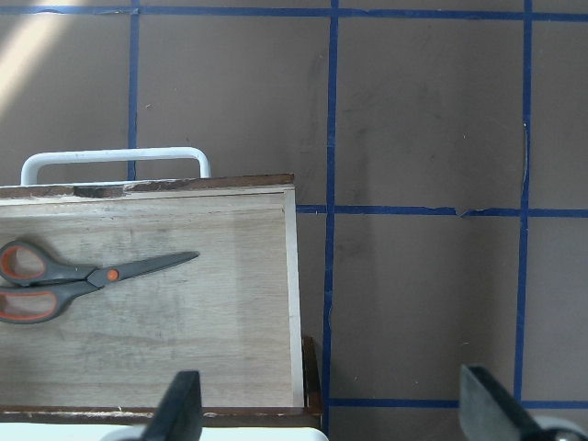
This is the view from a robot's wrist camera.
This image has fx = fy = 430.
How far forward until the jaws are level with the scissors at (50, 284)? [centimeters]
23.3
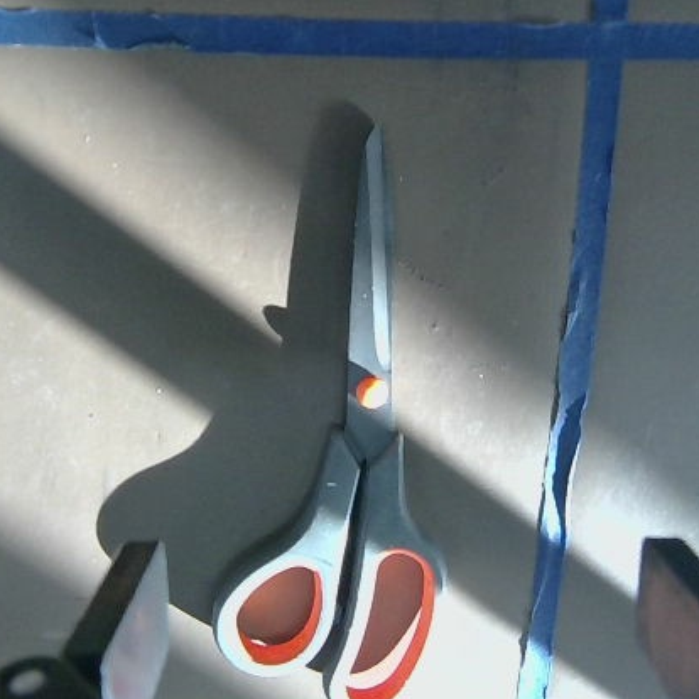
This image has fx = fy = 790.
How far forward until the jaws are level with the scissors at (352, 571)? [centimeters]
9.5
